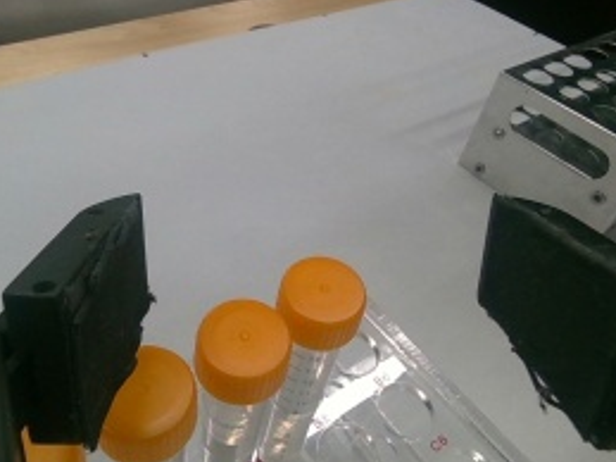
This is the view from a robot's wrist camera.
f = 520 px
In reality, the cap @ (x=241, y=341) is 19 millimetres wide.
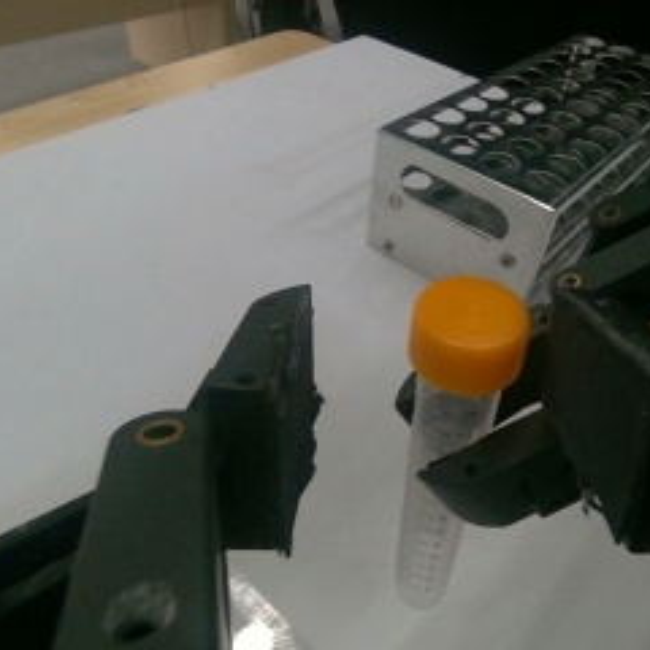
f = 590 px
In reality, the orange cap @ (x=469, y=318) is 20 millimetres wide.
